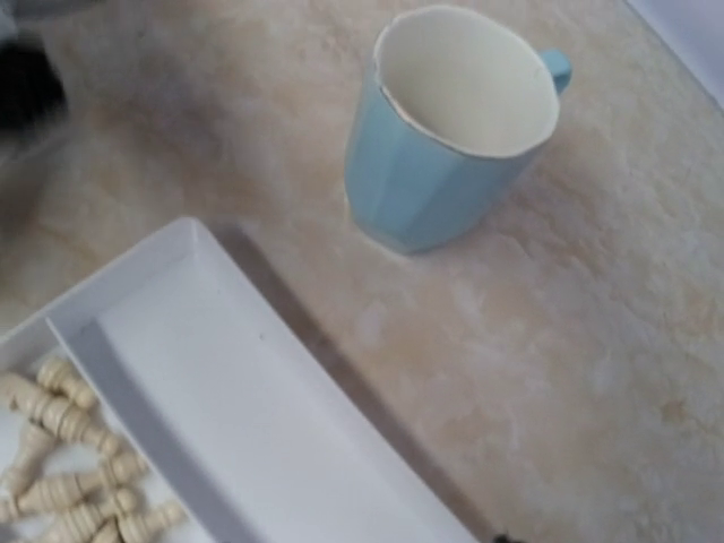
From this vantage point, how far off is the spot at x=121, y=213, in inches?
11.5 in, roughly.
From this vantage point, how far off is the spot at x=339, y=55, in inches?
14.5 in, roughly.
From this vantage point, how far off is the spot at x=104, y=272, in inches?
9.7 in, roughly.
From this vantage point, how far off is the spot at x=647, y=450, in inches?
11.8 in, roughly.
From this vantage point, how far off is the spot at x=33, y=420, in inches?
9.3 in, roughly.
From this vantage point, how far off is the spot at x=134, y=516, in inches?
9.0 in, roughly.
